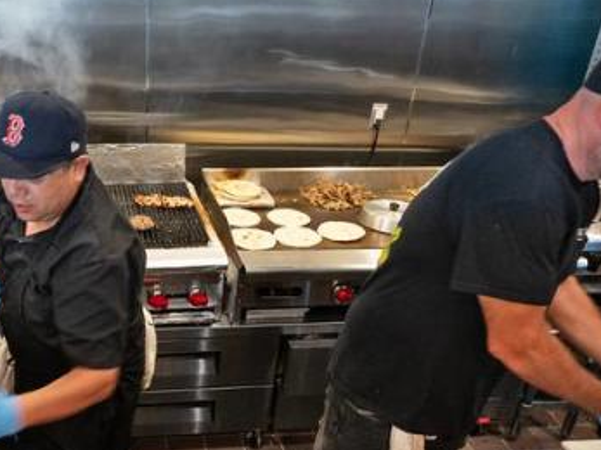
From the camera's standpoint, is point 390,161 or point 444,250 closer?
point 444,250

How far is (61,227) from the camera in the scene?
182cm

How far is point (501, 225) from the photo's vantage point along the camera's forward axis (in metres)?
1.96

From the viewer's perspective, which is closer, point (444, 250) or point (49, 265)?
point (49, 265)

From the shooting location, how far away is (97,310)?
1763mm

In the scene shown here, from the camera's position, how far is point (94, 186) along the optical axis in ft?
6.34

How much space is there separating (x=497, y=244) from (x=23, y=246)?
1391mm

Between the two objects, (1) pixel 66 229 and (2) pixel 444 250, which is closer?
(1) pixel 66 229

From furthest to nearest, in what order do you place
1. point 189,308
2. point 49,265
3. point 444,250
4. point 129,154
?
1. point 129,154
2. point 189,308
3. point 444,250
4. point 49,265

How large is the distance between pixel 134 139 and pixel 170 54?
1.87 feet

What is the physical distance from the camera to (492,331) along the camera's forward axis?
210cm

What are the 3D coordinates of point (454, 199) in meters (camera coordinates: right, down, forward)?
(0.42, -0.06, 2.13)

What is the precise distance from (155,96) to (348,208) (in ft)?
4.64

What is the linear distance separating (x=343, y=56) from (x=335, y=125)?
43 centimetres

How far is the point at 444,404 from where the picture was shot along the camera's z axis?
238cm

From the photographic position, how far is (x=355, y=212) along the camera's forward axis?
13.8 feet

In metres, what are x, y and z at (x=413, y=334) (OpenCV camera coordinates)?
(0.35, 0.39, 2.30)

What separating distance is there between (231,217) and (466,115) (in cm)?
182

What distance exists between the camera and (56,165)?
1.73 m

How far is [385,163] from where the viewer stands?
15.4 ft

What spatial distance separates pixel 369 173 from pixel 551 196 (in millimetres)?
2535

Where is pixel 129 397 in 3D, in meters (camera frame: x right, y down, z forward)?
(-0.62, 0.62, 2.18)

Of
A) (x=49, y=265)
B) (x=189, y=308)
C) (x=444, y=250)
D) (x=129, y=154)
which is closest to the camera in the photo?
(x=49, y=265)
